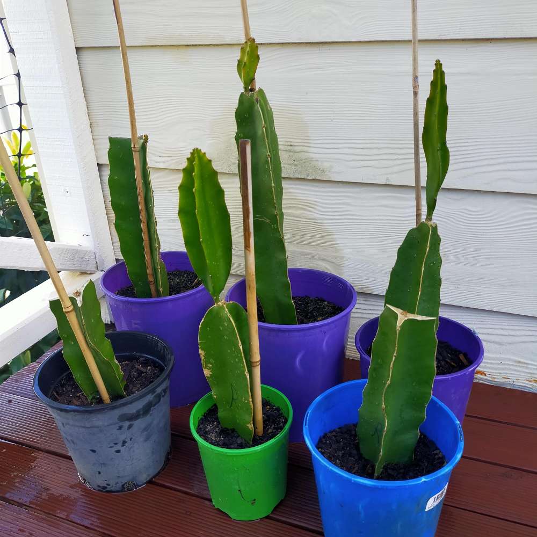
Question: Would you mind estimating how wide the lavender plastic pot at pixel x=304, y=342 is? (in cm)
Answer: About 19.3 centimetres, judging by the image.

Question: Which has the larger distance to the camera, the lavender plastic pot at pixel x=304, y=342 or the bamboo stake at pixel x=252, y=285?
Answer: The more distant is the lavender plastic pot.

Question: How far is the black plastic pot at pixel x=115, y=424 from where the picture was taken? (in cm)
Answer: 101.7 centimetres.

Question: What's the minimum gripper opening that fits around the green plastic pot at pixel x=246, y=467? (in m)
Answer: Somewhere near 0.112 metres.

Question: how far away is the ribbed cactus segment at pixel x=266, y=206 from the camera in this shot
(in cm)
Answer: I'd say 103.4 centimetres.

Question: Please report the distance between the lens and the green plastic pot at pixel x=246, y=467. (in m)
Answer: The green plastic pot at pixel x=246, y=467 sits about 0.976 metres away.

